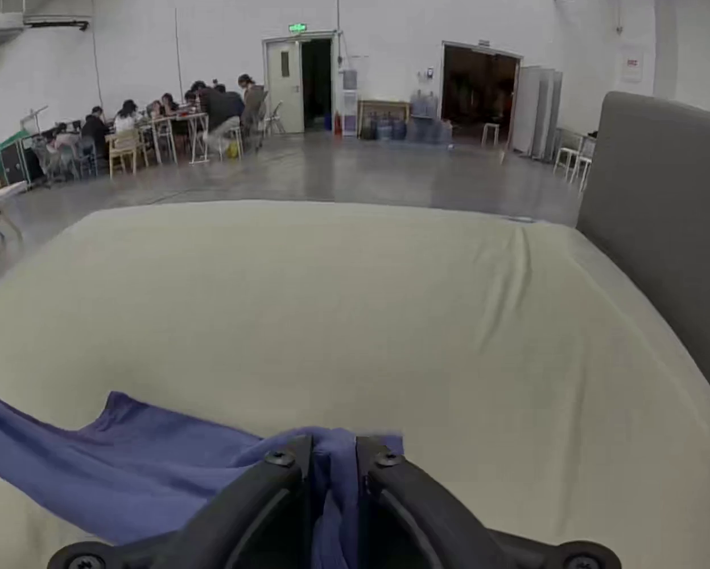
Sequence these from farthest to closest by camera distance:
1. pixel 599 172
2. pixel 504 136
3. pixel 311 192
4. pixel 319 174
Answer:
pixel 504 136
pixel 319 174
pixel 311 192
pixel 599 172

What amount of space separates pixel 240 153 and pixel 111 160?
223.7 centimetres

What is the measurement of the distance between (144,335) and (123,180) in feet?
15.620

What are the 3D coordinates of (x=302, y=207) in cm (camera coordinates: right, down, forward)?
(-16.4, -24.8, 100.4)

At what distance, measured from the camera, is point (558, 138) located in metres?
4.997

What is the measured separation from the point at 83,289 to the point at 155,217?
44.9 cm

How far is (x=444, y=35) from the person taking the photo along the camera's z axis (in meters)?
4.991

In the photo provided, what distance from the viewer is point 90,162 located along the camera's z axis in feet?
13.788

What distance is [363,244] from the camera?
790 millimetres

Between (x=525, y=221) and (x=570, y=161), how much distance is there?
17.674ft

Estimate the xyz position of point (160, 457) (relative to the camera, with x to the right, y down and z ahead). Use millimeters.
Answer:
(-225, 202, 296)

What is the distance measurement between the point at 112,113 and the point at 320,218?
27.933ft

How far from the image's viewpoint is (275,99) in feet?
19.276

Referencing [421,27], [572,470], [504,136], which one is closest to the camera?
[572,470]

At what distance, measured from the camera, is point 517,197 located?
3230mm

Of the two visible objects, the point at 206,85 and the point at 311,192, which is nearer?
the point at 311,192

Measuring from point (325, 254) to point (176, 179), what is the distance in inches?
147.36

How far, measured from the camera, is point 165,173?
3826mm

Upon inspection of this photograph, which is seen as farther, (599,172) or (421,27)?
(421,27)

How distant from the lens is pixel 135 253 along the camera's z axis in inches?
29.55

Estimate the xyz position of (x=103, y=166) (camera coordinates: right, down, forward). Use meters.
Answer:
(-4.545, -2.240, 4.474)

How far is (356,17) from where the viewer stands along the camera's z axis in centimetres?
489.6

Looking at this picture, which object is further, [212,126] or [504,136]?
[504,136]
